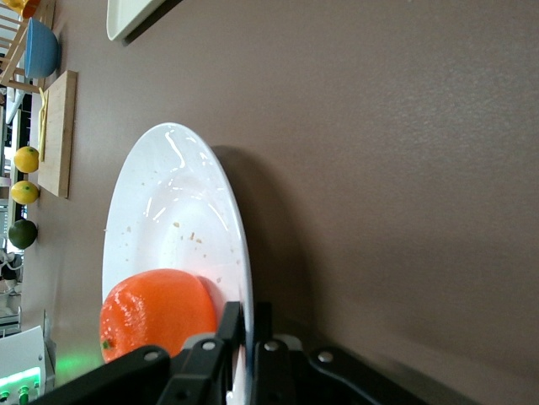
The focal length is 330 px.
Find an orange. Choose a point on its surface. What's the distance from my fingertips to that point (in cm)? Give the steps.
Where the fingertips would meet: at (250, 322), depth: about 16.4 cm
Orange: at (152, 313), depth: about 17.5 cm
Ahead = object depth - fingertip depth = 17.5 - 16.4 = 1.1 cm
Right of the fingertips: about -5.4 cm
Down from the fingertips: about -0.1 cm
Distance = sqrt(ahead^2 + right^2 + down^2) = sqrt(1.1^2 + (-5.4)^2 + (-0.1)^2) = 5.5 cm
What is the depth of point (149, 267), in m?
0.274
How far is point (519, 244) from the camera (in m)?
0.098
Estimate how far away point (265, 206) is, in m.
0.187
